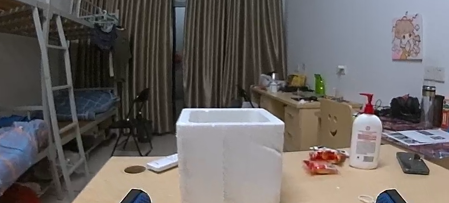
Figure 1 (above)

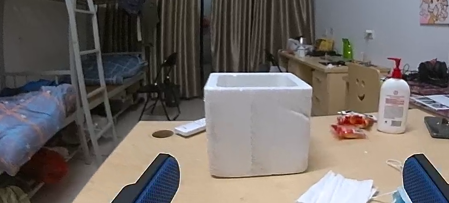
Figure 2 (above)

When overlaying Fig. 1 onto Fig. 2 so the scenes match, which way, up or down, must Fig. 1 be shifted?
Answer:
up
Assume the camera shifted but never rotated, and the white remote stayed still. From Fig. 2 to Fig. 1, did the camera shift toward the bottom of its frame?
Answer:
no
